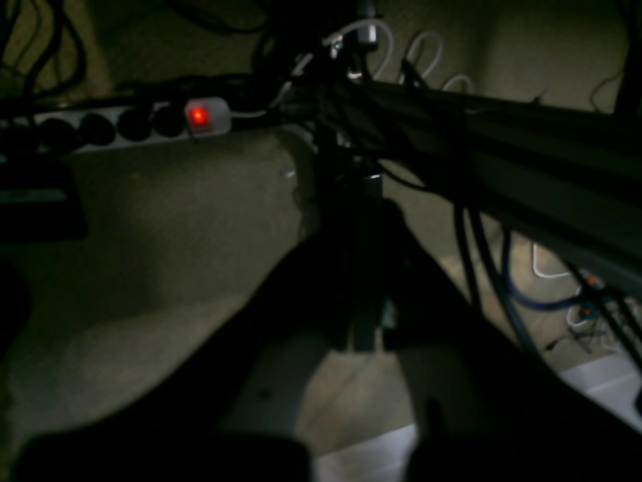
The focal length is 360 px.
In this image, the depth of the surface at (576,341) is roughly 103.5 centimetres.
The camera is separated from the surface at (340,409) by 89.0 centimetres.
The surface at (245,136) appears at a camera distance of 62.0 centimetres.
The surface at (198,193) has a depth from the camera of 64.1 centimetres.
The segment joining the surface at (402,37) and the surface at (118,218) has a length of 55.5 centimetres.
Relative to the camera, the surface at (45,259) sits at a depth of 63.0 centimetres.
